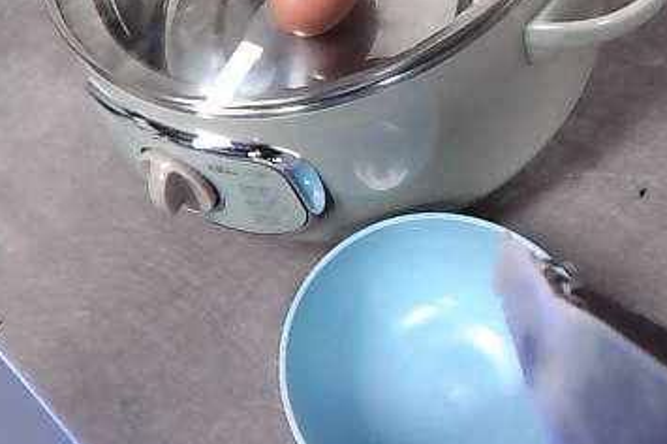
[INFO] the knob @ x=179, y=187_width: 3 cm.
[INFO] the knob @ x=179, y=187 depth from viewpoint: 37 cm.
